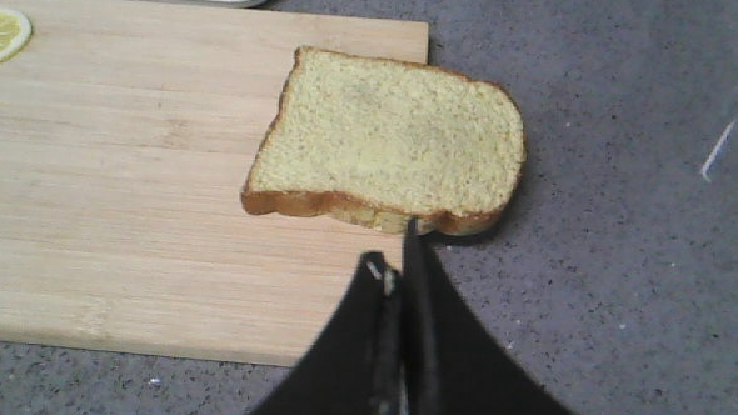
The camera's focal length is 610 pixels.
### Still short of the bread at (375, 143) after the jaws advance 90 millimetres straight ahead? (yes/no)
yes

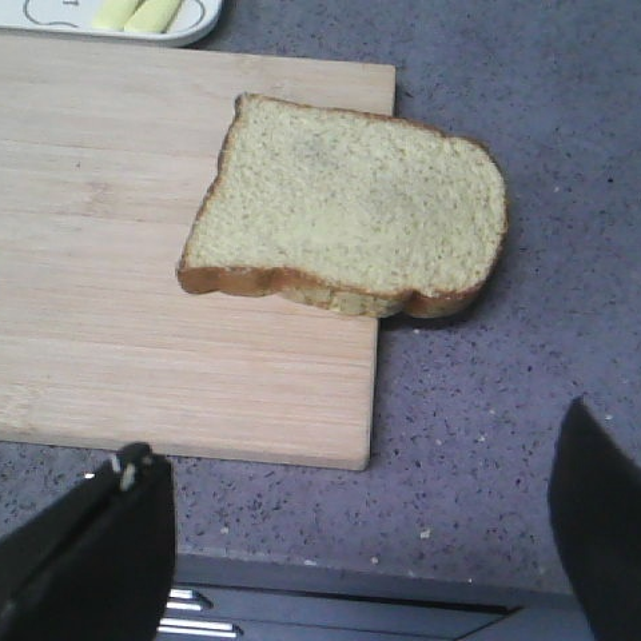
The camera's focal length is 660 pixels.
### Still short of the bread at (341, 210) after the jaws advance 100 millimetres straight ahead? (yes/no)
yes

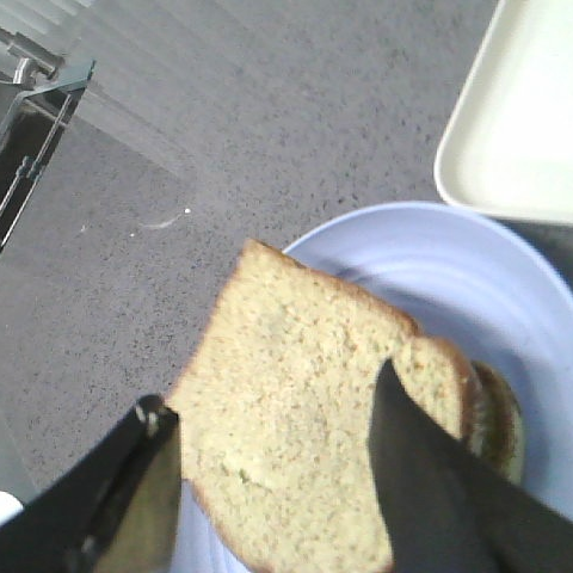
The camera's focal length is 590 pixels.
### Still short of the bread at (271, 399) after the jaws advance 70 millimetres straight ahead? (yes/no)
yes

